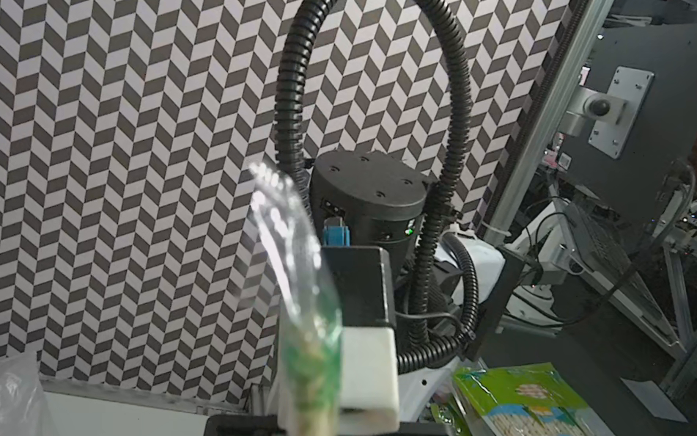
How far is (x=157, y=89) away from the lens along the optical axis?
57.7cm

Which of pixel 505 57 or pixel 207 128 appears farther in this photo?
pixel 505 57

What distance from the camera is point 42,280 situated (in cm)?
63.7

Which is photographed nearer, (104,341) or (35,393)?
(35,393)

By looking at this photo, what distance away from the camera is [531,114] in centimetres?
71.1

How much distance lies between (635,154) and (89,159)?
677mm

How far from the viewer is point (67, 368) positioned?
0.701 meters

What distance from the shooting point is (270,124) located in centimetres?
63.5

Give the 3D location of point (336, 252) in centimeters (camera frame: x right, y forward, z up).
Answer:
(-0.5, 15.4, -1.0)

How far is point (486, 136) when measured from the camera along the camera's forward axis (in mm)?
722

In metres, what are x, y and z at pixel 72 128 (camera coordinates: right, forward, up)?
(-0.345, 0.568, 0.102)

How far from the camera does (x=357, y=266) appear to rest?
0.504ft

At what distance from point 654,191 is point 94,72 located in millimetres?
660

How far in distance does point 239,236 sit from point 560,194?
520 mm

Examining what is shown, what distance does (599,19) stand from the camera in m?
0.659

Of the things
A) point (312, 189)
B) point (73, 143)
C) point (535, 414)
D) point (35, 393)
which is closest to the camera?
point (312, 189)

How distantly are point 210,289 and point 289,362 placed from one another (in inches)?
26.21

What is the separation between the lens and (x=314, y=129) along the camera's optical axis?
0.648 metres

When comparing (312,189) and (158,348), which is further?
(158,348)

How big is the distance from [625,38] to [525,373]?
1.714 ft

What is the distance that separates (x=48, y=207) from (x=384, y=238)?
1.805 feet

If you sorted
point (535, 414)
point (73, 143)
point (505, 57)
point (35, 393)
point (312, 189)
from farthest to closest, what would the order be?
point (535, 414), point (505, 57), point (73, 143), point (35, 393), point (312, 189)

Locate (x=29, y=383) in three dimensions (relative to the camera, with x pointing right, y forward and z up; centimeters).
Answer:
(-23.1, 33.4, -11.2)
